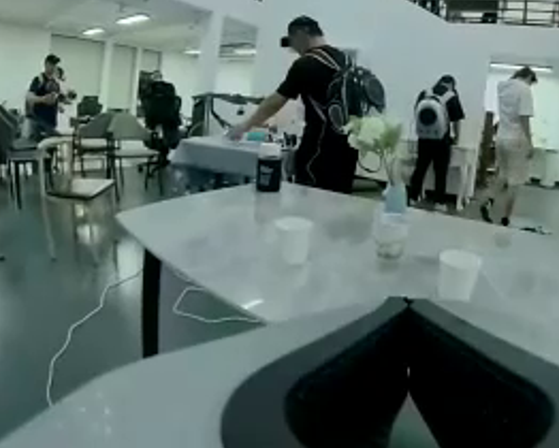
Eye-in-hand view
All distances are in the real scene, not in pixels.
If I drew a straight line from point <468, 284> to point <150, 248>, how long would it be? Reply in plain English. roughly 0.60 metres
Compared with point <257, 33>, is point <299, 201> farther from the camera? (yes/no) No.
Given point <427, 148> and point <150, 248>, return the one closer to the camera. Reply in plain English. Should be point <150, 248>.
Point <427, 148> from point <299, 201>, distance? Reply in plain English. Around 2.57 metres, point to point.
